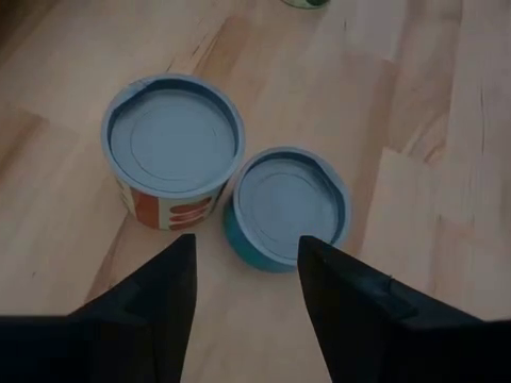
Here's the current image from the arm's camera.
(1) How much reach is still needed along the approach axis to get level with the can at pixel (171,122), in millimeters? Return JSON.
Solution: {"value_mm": 73}
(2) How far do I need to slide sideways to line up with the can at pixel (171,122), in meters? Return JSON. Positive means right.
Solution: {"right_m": -0.035}
